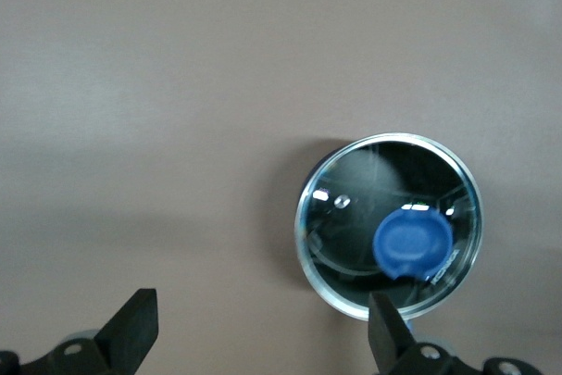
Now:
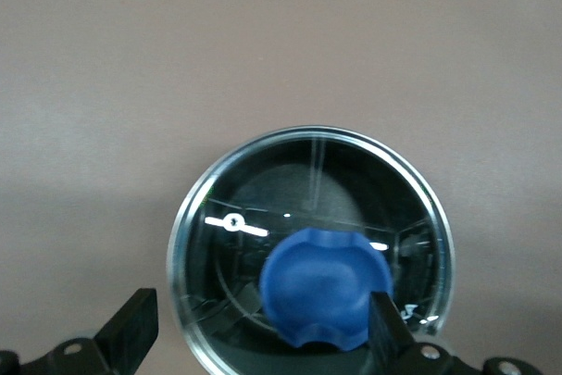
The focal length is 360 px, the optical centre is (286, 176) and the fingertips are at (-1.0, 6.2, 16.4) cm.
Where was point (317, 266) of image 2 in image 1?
[406, 230]
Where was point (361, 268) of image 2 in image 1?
[433, 230]
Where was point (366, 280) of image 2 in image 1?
[436, 236]
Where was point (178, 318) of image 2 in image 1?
[304, 259]
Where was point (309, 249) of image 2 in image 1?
[401, 220]
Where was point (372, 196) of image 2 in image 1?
[417, 173]
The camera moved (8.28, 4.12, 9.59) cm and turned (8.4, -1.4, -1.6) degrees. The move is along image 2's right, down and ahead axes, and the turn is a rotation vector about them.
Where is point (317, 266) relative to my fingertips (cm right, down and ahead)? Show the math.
Same point in image 1: (406, 230)
Lens distortion: small
Corrected for the turn = (406, 230) rotated by (-8.4, 1.4, 1.6) degrees = (418, 290)
Shift in x = 418 − 317 = 101 px
Pixels from centre = 418 − 286 = 132 px
Depth = (focal length × move right − pixels from centre × move ahead) ÷ shift = (360 × 8.28 − 132 × 9.59) ÷ 101 = (2980.8 − 1265.88) ÷ 101 = 1714.92 ÷ 101 = 17.0 cm
Right of the camera = (x − centre x) × depth ÷ focal length = (317 − 286) × 17.0 ÷ 360 = 1.5 cm
Down from the camera = (y − centre y) × depth ÷ focal length = (266 − 176) × 17.0 ÷ 360 = 4.2 cm
From the fingertips = (right, down, depth) − fingertips = (1.5, 4.2, 17.0) − (-1.0, 6.2, 16.4) = (2.5, -2.0, 0.6) cm
Would the fingertips close on that exact spot? no
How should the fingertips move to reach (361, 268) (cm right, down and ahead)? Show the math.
Same point in image 1: (433, 230)
Lens distortion: small
Corrected for the turn = (433, 230) rotated by (-8.4, 1.4, 1.6) degrees = (446, 291)
Shift in x = 446 − 361 = 85 px
Pixels from centre = 446 − 286 = 160 px
Depth = (focal length × move right − pixels from centre × move ahead) ÷ shift = (360 × 8.28 − 160 × 9.59) ÷ 85 = (2980.8 − 1534.4) ÷ 85 = 1446.4 ÷ 85 = 17.0 cm
Right of the camera = (x − centre x) × depth ÷ focal length = (361 − 286) × 17.0 ÷ 360 = 3.5 cm
Down from the camera = (y − centre y) × depth ÷ focal length = (268 − 176) × 17.0 ÷ 360 = 4.3 cm
From the fingertips = (right, down, depth) − fingertips = (3.5, 4.3, 17.0) − (-1.0, 6.2, 16.4) = (4.5, -1.9, 0.6) cm
Would the fingertips close on that exact spot? maybe
